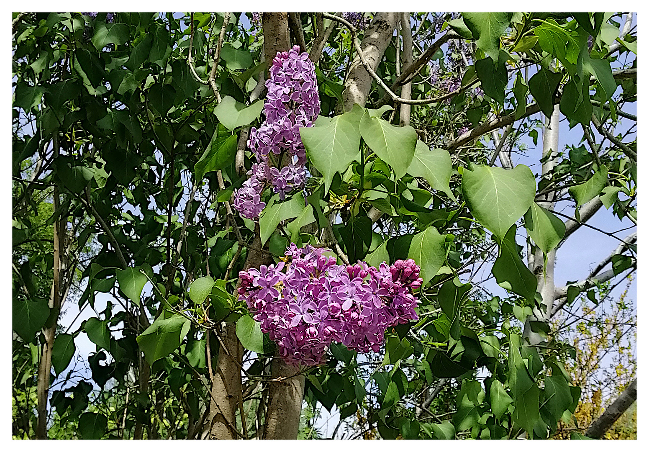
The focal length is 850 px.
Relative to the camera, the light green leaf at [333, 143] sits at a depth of 69.2 centimetres.
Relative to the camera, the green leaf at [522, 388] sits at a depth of 84.0 centimetres.
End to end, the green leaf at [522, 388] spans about 10.3 centimetres.
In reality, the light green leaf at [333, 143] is 5.2 centimetres wide.
